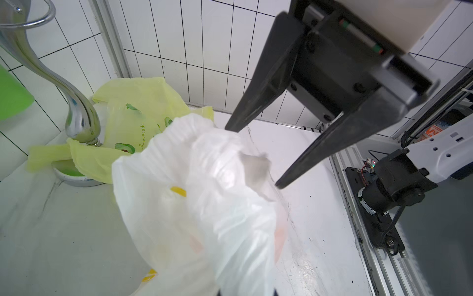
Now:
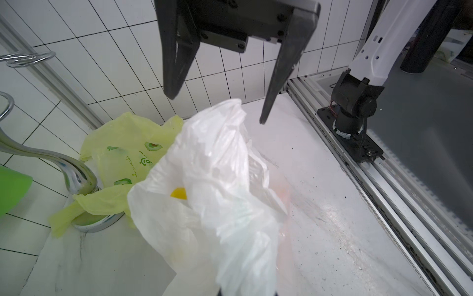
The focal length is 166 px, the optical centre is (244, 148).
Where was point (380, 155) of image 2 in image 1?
[400, 251]
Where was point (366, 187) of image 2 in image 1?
[375, 279]
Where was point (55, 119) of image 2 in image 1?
[87, 48]
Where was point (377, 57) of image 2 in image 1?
[448, 155]
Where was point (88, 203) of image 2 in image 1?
[80, 156]
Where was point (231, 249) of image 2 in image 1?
moved
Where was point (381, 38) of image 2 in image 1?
[462, 138]
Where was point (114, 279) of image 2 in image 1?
[68, 253]
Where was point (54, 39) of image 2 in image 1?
out of view
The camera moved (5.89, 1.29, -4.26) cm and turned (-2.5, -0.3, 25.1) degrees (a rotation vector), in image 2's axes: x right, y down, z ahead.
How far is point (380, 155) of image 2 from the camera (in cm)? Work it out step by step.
In image 1: (400, 251)
Lens distortion: small, but non-square pixels can throw off triangulation
Depth: about 39.2 cm
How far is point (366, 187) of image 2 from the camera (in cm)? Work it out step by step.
In image 1: (375, 279)
Lens distortion: small, but non-square pixels can throw off triangulation
Depth: about 36.0 cm
